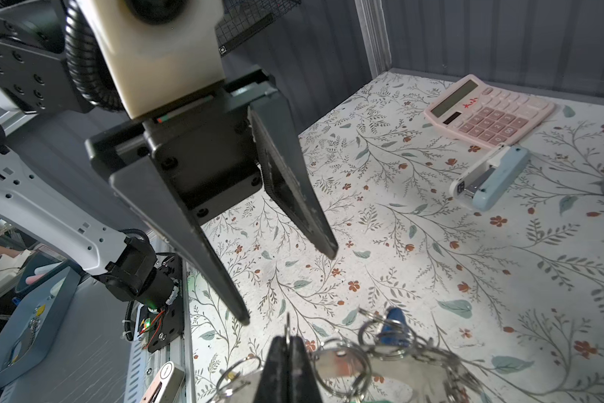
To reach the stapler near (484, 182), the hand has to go right.
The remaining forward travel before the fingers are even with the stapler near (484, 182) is 252 millimeters.
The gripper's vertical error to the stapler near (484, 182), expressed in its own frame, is 37 millimeters down.
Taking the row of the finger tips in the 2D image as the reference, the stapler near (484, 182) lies above it.
